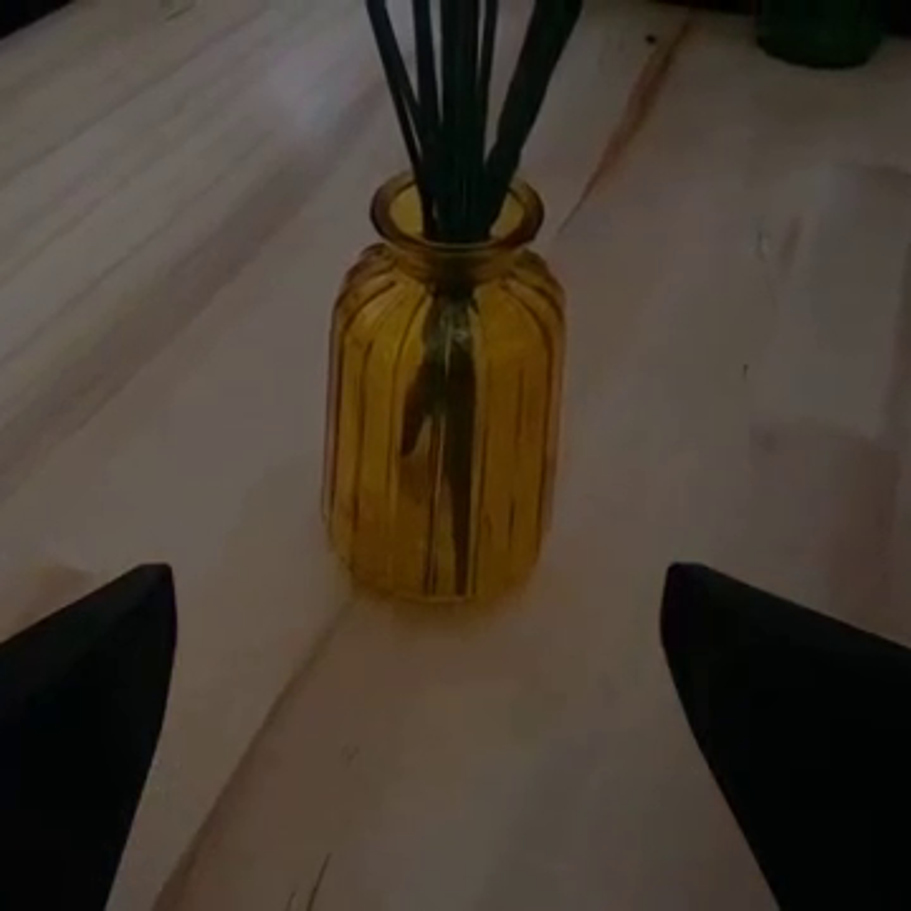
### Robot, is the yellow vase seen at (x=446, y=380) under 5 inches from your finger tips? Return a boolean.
true

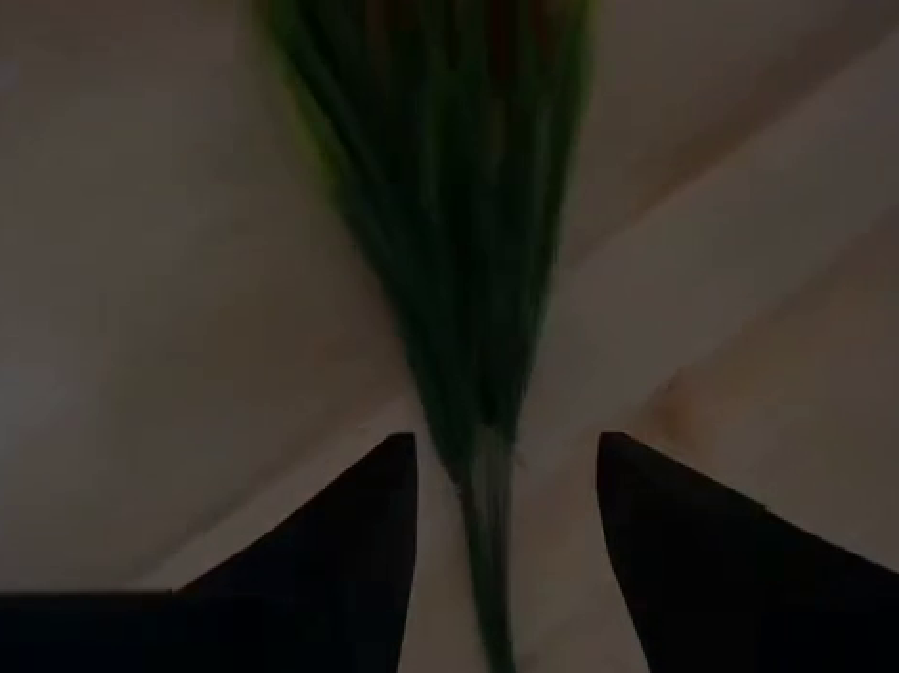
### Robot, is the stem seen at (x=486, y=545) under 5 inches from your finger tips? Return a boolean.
true

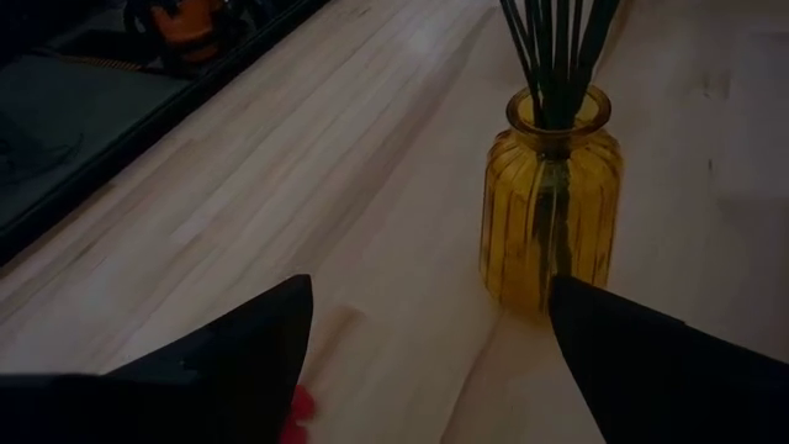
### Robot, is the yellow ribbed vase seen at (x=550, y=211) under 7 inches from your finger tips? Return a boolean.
true

